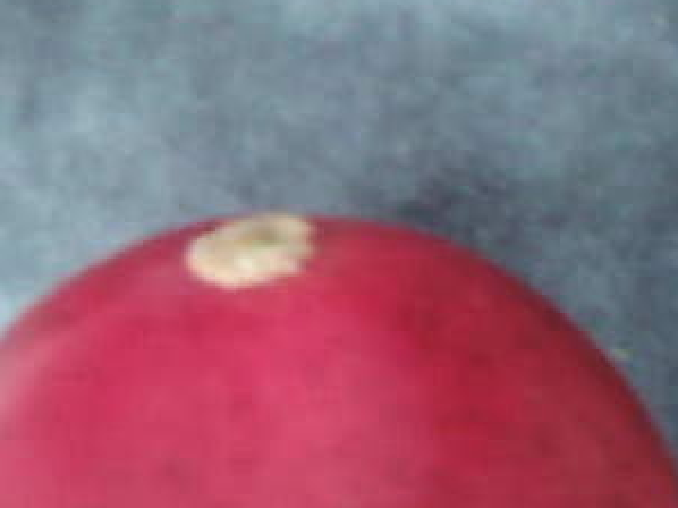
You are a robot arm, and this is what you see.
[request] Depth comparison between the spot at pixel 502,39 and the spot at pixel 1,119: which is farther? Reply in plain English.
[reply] The spot at pixel 1,119, it's more distant.
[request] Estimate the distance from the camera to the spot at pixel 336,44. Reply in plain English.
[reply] It's 12.6cm away.
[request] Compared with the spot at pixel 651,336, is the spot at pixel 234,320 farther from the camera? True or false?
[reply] false
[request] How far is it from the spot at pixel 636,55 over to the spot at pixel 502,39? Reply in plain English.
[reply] Around 1.5cm, point to point.
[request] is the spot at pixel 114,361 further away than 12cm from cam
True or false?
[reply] false
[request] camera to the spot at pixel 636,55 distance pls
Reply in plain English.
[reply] Its depth is about 11.6cm.
